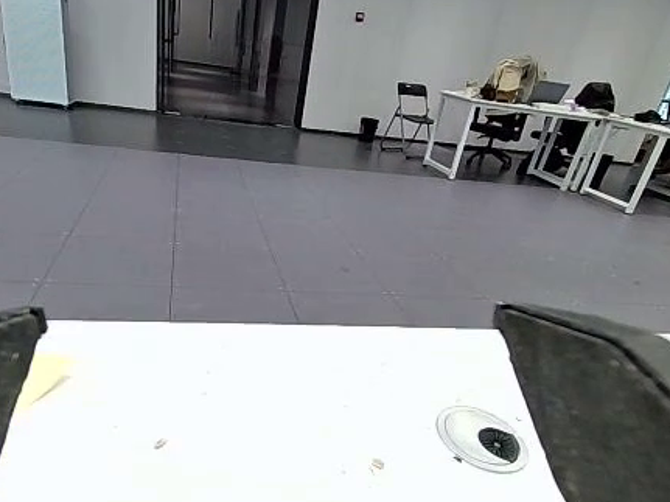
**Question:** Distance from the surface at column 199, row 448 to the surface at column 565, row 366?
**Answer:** Measured in 3D, the distance from the surface at column 565, row 366 to the surface at column 199, row 448 is 0.245 metres.

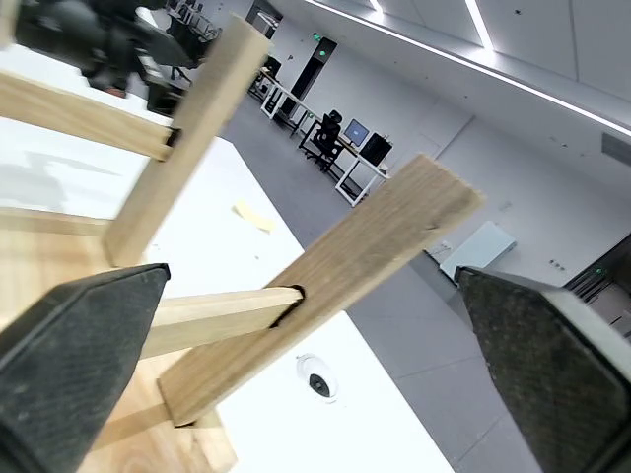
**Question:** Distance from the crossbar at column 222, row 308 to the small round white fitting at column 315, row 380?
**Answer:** Measured in 3D, the distance from the small round white fitting at column 315, row 380 to the crossbar at column 222, row 308 is 0.216 metres.

